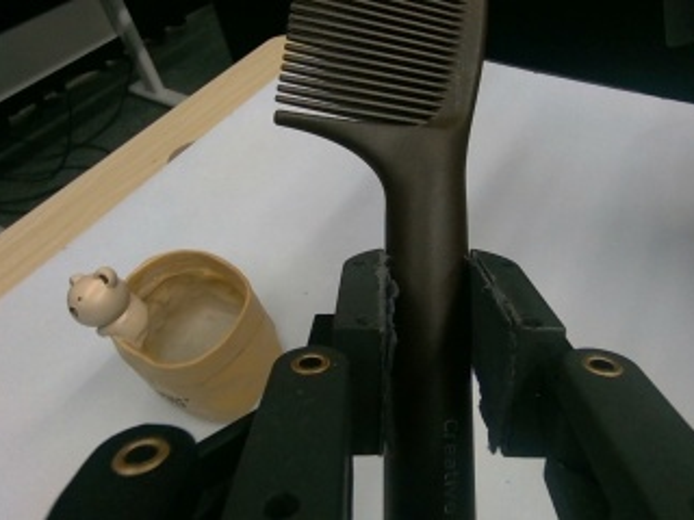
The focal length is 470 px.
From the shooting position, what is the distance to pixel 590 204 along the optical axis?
35.2 cm

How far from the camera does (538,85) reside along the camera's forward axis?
46.0cm

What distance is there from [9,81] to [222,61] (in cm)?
77.1

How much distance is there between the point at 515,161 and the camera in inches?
15.53

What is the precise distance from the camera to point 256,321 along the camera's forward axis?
25.1 centimetres

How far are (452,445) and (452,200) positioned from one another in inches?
1.74

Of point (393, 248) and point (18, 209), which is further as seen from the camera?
point (18, 209)

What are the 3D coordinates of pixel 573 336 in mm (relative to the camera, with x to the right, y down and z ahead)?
(144, 49, 286)

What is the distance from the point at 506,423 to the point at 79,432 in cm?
29.6

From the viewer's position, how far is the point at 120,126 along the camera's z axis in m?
1.769

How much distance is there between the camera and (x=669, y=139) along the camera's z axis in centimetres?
38.7

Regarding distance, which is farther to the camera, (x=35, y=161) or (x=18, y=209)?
(x=35, y=161)

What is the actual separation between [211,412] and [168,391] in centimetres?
3.2

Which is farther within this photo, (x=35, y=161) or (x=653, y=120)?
(x=35, y=161)

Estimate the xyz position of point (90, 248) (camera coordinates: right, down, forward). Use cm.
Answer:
(-20.5, -1.0, 39.2)

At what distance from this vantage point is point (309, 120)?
3.42 inches

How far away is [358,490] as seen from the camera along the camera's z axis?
24.7 cm
